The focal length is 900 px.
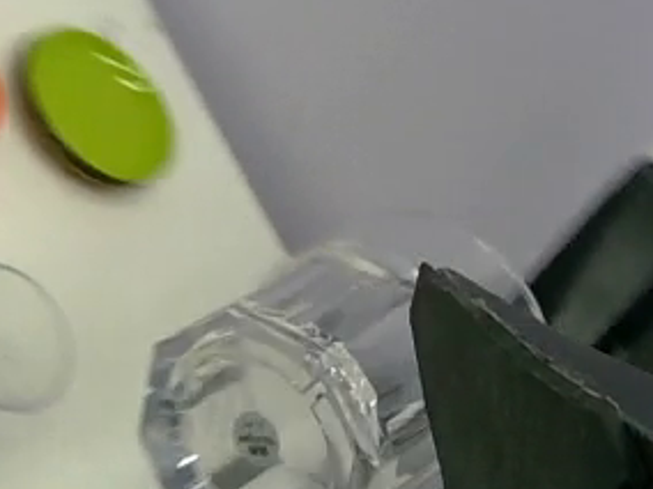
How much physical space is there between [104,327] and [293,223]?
33.2 centimetres

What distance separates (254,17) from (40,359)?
471 mm

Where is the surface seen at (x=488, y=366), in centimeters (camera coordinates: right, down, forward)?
(2.0, 1.5, 11.9)

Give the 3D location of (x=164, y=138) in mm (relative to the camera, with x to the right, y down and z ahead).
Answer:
(-140, -92, 763)

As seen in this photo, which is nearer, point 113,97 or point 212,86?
point 113,97

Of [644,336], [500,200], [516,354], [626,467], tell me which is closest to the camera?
[626,467]

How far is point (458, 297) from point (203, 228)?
2.221ft

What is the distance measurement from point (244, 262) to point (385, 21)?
0.871 feet

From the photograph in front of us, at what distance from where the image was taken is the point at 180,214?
2.548ft

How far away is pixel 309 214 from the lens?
3.037 ft

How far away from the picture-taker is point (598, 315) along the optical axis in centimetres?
28.8

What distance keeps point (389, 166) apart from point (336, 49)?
12.6 cm

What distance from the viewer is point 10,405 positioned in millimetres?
536

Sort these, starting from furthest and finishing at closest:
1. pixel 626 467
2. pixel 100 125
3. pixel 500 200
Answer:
pixel 500 200, pixel 100 125, pixel 626 467

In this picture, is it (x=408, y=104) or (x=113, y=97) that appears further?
(x=408, y=104)

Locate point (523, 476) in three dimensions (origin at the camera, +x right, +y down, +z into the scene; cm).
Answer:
(2.2, 2.6, 10.9)

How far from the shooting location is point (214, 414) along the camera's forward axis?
0.687 ft

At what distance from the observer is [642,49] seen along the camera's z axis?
77.6cm

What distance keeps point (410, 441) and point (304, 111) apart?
72.7 cm

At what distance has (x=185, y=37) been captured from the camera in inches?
37.27

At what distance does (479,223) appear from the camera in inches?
33.82

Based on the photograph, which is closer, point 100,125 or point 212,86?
point 100,125

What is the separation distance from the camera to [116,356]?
635 millimetres
